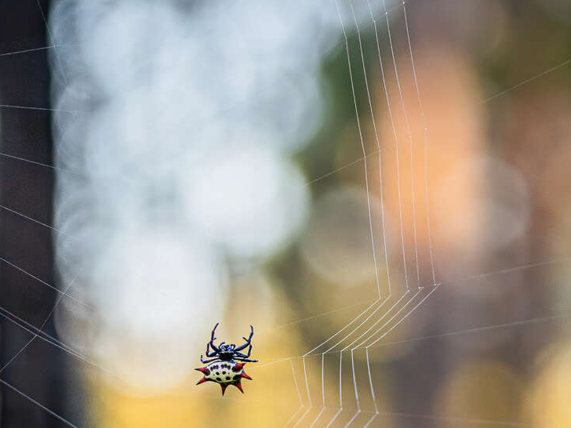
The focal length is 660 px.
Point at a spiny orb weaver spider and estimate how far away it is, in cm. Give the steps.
Location: (226, 361)
Edge pixels: (198, 385), (252, 327)
Apparent size = √((252 − 198)² + (385 − 327)²) = 79 px
Actual size ≈ 1.6 cm
Depth = focal length × actual size ÷ apparent size = 660 × 1.6 ÷ 79 = 13.4 cm
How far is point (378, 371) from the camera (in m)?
0.13
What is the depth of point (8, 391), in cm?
13.5
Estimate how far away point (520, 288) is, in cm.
12.8
